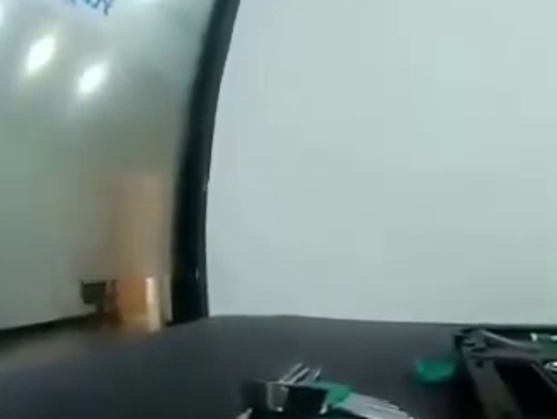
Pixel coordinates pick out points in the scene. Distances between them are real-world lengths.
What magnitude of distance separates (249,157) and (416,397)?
58.5cm

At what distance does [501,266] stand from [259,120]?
0.547 meters

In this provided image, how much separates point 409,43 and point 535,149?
32.4 centimetres

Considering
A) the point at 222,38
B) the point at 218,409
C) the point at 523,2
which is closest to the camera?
the point at 218,409

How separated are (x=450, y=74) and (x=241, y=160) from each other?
1.453 ft

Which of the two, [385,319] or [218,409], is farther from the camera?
[385,319]

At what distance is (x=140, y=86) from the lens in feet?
2.072

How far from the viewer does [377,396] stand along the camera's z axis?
245mm

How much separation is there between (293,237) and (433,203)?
26.2 centimetres

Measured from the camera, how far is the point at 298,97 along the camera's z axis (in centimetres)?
71.5

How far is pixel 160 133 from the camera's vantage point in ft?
2.293

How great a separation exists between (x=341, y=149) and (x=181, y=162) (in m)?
0.335

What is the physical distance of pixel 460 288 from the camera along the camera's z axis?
0.546 metres

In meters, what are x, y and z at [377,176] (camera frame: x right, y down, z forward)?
(0.173, -0.061, 0.630)

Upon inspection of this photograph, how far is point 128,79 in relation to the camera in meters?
0.599

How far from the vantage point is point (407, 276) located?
0.585 meters

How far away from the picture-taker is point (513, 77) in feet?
1.820

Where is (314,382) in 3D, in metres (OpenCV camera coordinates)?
(0.025, 0.142, 0.276)

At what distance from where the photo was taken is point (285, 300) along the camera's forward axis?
0.669 meters

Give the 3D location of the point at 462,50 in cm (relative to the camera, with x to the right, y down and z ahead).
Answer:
(32.9, -33.4, 60.1)

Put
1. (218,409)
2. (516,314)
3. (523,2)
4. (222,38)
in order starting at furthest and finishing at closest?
(222,38) → (523,2) → (516,314) → (218,409)
